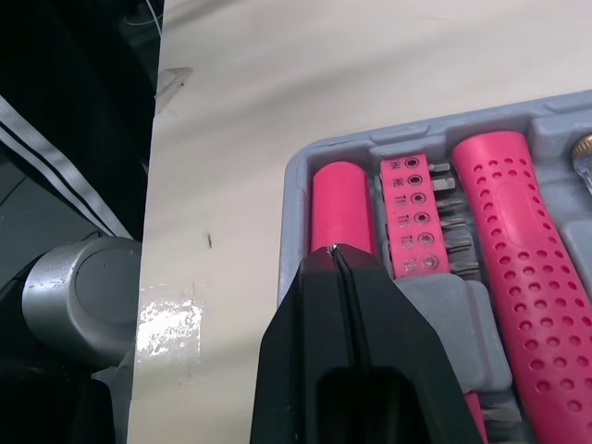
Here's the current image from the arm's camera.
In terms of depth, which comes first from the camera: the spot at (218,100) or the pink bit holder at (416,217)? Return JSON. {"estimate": "pink bit holder at (416,217)"}
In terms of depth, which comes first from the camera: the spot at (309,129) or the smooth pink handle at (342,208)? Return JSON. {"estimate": "smooth pink handle at (342,208)"}
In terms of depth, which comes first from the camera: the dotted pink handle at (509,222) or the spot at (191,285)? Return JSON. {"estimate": "dotted pink handle at (509,222)"}
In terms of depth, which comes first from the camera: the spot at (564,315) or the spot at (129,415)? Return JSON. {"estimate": "spot at (564,315)"}
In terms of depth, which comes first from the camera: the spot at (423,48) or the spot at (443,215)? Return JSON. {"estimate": "spot at (443,215)"}
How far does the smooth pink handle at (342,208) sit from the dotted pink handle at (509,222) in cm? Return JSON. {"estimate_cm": 5}
